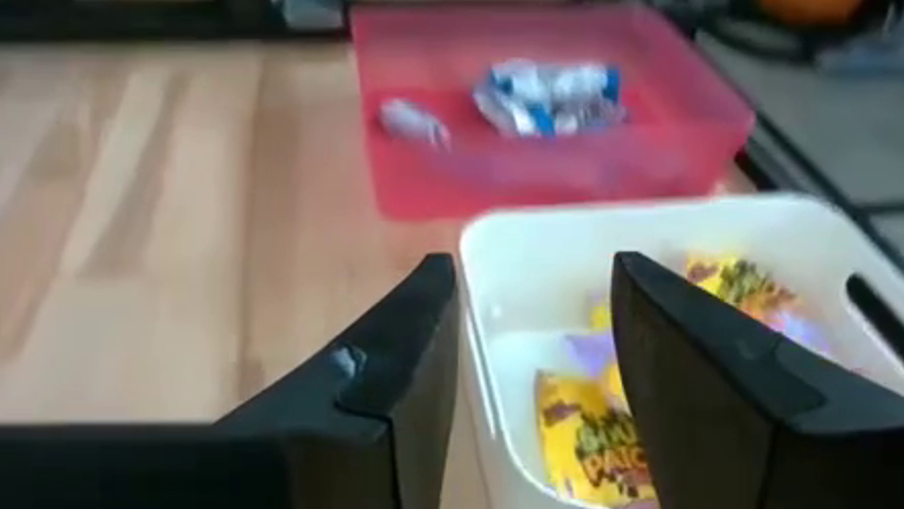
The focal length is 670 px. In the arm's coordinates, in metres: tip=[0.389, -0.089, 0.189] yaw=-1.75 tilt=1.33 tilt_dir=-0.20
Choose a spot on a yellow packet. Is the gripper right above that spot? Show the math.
Yellow packet: pixel (598, 473)
Spot straight below the gripper: below the image
Gap right in the image ≈ 0.053 m
Gap up in the image ≈ 0.078 m
Image right, in the arm's axes = (cos(yaw), sin(yaw)) = (cos(-1.75), sin(-1.75)) = (-0.178, -0.984)
Image up, in the arm's axes = (-sin(yaw), cos(yaw)) = (0.984, -0.178)
Move = gap right · image right + gap up · image up = 0.053 · (-0.178, -0.984) + 0.078 · (0.984, -0.178) = (0.067, -0.066) m
Target = tip + move = (0.389, -0.089) + (0.067, -0.066) = (0.456, -0.155) m
Distance to move = √(0.067² + (-0.066)²) = 0.094 m
Lined up (within 0.02 m)? 0.094 ≥ 0.02, so no
